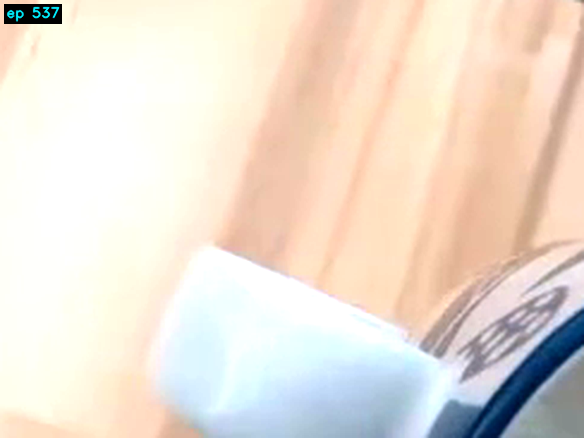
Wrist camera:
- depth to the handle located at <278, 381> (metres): 0.082
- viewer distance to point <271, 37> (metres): 0.369
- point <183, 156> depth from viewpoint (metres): 0.354
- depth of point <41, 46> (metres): 0.349
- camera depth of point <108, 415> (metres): 0.333
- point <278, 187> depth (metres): 0.360
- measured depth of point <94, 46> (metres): 0.353
